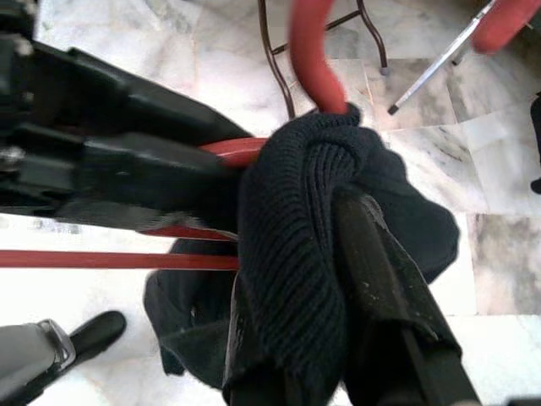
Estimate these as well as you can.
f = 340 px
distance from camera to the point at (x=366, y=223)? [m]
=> 0.067 meters.
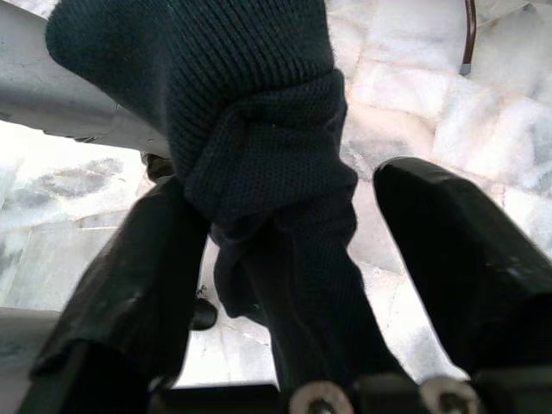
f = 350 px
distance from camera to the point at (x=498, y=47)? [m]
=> 0.913 meters.
